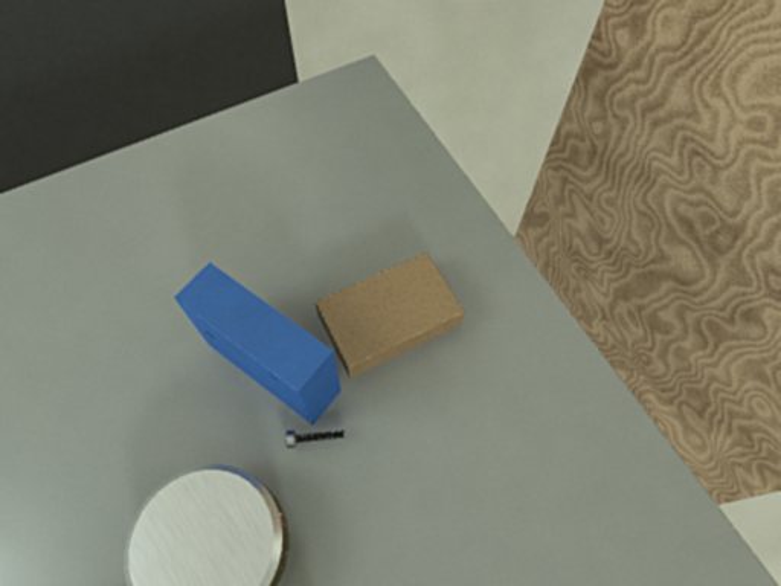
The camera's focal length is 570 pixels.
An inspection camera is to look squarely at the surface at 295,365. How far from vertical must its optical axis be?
0 degrees
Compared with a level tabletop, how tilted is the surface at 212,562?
0 degrees
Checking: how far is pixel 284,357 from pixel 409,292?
11 cm
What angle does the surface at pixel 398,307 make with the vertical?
90 degrees
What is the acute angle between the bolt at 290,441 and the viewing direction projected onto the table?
83 degrees
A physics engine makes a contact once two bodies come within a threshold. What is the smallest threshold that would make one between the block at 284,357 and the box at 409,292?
1 cm
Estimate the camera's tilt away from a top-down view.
27 degrees
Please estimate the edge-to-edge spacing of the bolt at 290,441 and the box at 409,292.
4 cm
